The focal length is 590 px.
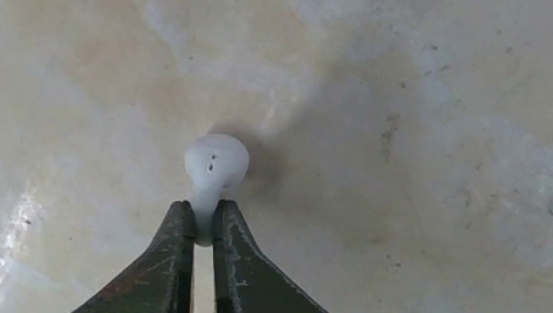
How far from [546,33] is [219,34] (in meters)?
0.07

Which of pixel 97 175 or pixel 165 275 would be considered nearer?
pixel 165 275

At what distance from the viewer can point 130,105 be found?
159 mm

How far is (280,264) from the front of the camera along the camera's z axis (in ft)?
0.52

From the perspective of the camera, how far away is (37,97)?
0.548ft

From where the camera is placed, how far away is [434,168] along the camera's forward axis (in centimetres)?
14.1

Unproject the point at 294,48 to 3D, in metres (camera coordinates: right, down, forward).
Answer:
(0.004, -0.026, 0.143)

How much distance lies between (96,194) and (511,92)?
0.372ft

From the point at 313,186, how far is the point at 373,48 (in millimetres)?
37

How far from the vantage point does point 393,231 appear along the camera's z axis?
0.15m

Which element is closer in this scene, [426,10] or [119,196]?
[426,10]

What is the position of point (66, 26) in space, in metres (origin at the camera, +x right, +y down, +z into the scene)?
(-0.058, -0.036, 0.158)

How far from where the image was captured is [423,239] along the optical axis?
147 millimetres

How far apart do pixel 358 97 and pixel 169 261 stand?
64mm

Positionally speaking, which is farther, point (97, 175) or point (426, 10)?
point (97, 175)

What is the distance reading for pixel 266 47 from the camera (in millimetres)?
144

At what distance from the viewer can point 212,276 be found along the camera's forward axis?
0.10m

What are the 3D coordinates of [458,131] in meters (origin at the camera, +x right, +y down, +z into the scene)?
(0.041, -0.006, 0.138)

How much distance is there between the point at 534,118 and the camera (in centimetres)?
13.2

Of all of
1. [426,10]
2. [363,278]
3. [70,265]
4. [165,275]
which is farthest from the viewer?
[70,265]

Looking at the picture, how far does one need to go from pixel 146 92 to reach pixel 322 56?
4.9cm

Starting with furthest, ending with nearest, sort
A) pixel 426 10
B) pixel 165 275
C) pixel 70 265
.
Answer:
pixel 70 265 > pixel 426 10 > pixel 165 275
